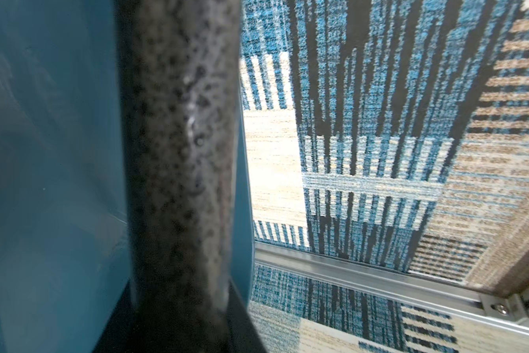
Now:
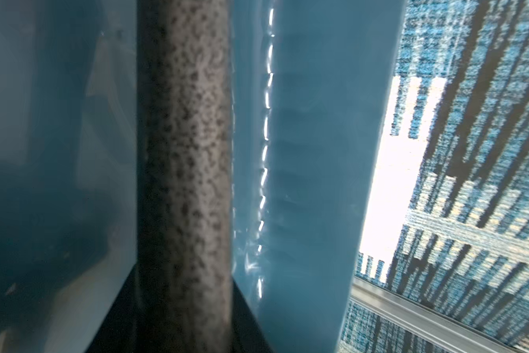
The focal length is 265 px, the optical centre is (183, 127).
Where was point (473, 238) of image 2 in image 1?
[352, 185]
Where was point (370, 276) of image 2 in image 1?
[297, 244]
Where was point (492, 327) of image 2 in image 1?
[389, 260]
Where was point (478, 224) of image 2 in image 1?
[351, 172]
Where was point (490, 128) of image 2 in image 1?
[329, 87]
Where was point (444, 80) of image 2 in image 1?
[287, 53]
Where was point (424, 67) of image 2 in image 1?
[270, 45]
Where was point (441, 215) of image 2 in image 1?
[325, 171]
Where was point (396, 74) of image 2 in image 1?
[254, 54]
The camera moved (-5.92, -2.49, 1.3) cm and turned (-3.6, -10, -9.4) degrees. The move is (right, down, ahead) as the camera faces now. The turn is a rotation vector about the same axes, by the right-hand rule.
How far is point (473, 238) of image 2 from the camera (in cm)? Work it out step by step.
Same point in image 1: (352, 185)
Lens distortion: small, but non-square pixels can throw off triangulation
Depth ≈ 29.6 cm
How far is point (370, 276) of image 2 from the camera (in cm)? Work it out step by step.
Same point in image 1: (297, 244)
Lens distortion: small, but non-square pixels can throw off triangulation
Depth ≈ 46.1 cm
